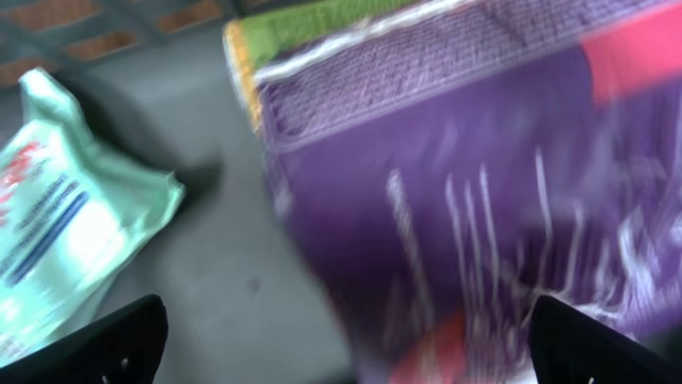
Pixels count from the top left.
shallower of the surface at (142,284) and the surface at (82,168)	the surface at (82,168)
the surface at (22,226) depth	0.140m
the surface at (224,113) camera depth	0.165m
